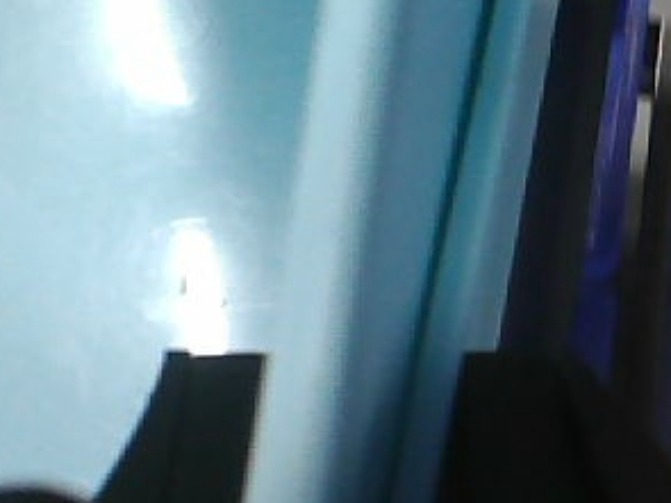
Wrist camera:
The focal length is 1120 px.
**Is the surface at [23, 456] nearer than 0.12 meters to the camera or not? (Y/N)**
N

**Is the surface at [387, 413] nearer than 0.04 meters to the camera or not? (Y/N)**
N

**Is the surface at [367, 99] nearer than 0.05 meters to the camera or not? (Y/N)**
N

